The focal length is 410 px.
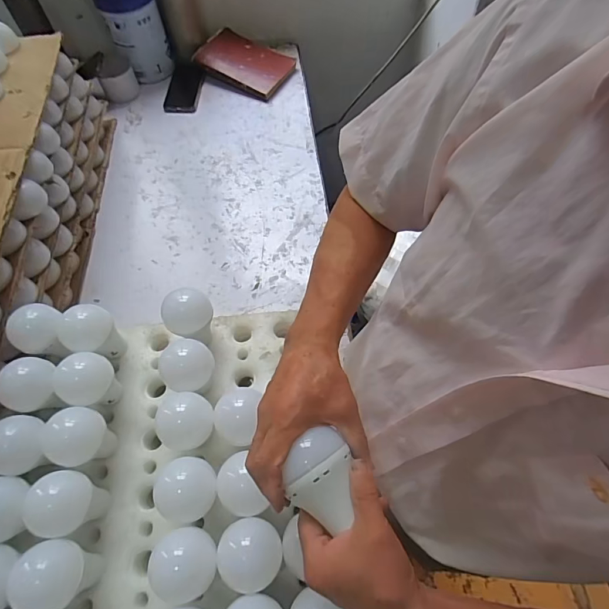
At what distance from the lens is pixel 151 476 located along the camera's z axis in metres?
0.515

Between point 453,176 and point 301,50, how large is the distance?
99.7 centimetres

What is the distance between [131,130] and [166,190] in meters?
0.208

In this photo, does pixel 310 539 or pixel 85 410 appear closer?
pixel 310 539

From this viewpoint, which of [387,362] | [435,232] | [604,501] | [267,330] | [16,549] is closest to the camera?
[604,501]

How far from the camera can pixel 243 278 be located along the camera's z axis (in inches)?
28.88

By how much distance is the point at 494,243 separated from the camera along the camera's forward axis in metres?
0.245

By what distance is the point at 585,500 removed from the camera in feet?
0.794

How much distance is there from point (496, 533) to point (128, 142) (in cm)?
96.1

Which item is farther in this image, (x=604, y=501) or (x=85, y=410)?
(x=85, y=410)

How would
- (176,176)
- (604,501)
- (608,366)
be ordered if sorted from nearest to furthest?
(608,366) → (604,501) → (176,176)

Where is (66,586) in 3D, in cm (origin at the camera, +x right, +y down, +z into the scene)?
(-23.8, 28.1, 40.1)

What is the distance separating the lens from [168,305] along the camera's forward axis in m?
0.536

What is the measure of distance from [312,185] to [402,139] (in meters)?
0.493

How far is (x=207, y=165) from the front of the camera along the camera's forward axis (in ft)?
2.834

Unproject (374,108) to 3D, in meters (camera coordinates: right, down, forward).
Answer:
(0.067, -0.188, 0.390)

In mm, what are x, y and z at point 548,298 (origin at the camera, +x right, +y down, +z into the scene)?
(135, -3, 223)

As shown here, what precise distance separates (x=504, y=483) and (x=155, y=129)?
945mm

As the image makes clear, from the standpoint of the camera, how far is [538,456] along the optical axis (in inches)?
10.33

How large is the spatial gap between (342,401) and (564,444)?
0.162 metres

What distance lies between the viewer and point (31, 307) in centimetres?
53.3

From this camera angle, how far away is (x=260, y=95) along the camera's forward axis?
0.955 meters

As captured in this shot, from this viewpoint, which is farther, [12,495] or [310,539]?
[12,495]
